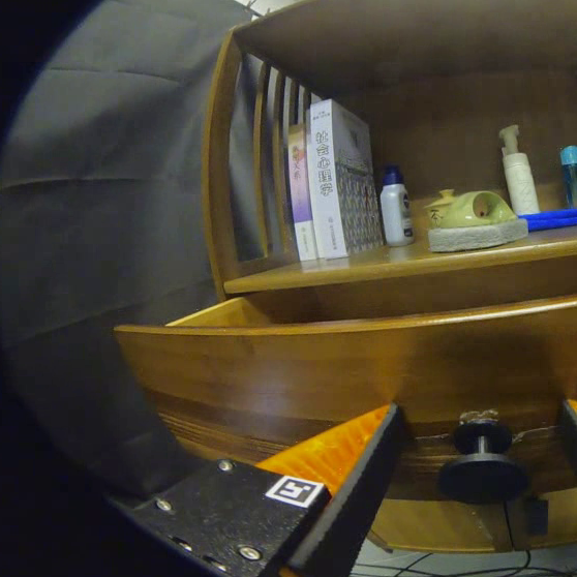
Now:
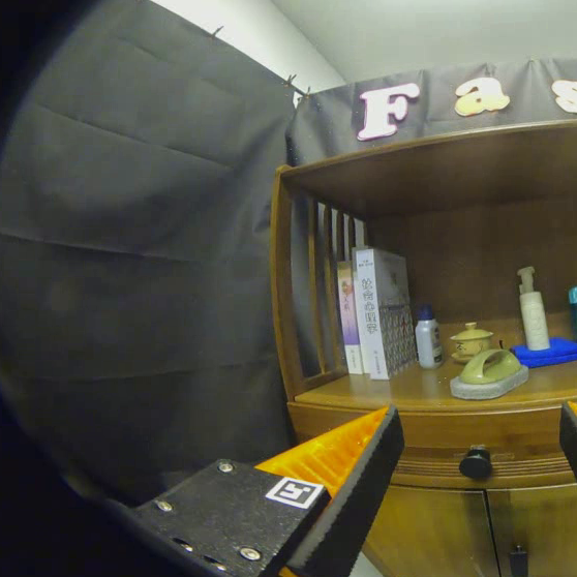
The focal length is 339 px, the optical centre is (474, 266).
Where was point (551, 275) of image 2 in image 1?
[536, 150]
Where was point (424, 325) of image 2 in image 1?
[391, 190]
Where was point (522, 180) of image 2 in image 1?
[504, 38]
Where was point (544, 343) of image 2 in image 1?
[534, 210]
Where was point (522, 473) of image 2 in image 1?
hidden
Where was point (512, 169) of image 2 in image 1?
[494, 19]
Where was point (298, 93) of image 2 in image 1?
[255, 14]
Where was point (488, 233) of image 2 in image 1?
[462, 102]
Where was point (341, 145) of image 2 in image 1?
hidden
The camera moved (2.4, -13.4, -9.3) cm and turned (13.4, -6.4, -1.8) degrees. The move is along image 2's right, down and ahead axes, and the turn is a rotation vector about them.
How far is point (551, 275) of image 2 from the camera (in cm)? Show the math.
Match in image 1: (536, 150)
Lens distortion: too large to triangulate
Depth: about 71.4 cm
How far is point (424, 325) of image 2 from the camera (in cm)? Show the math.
Match in image 1: (391, 190)
Lens distortion: too large to triangulate
Depth: about 59.5 cm
